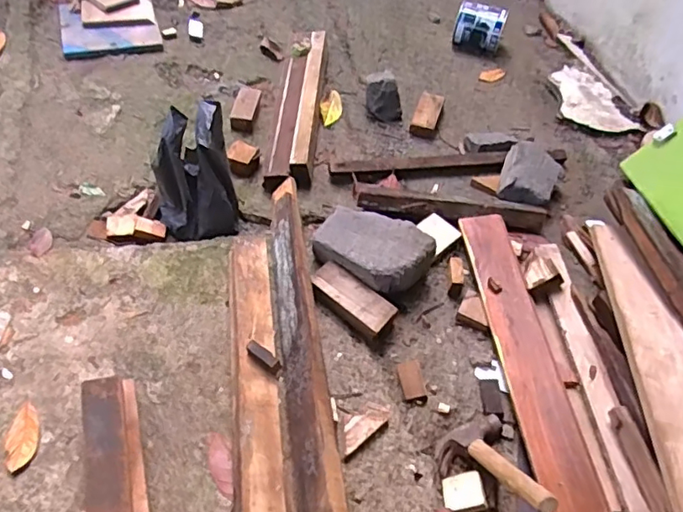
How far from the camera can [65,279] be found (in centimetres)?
101.7

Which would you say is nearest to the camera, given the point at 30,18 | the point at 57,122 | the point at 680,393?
the point at 680,393

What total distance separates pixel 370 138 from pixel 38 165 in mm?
744

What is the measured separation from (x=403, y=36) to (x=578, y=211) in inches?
28.75

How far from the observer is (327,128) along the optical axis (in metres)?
1.35

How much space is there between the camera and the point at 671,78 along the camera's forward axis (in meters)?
1.38

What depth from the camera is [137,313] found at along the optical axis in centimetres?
98.3

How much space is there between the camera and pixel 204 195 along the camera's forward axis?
1080 millimetres

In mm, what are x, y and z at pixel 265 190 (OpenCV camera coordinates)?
(-163, -139, 1204)

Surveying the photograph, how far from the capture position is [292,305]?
967 millimetres

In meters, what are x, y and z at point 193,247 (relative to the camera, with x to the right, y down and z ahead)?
(-0.288, -0.017, 1.089)

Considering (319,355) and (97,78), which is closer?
(319,355)

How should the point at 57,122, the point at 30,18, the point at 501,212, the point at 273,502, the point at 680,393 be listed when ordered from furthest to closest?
the point at 30,18
the point at 57,122
the point at 501,212
the point at 680,393
the point at 273,502

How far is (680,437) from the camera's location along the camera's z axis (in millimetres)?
816

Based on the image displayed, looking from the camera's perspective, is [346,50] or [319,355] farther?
[346,50]

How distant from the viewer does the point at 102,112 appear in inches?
51.65

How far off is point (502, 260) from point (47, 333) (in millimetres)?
812

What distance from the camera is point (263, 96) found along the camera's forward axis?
1.38 meters

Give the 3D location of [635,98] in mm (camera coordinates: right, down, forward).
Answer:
(733, -394, 1440)

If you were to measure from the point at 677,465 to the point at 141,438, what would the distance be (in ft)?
2.49

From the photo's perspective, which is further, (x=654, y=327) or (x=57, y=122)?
(x=57, y=122)

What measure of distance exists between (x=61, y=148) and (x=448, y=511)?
1072 mm

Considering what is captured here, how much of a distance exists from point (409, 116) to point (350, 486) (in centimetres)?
88.9
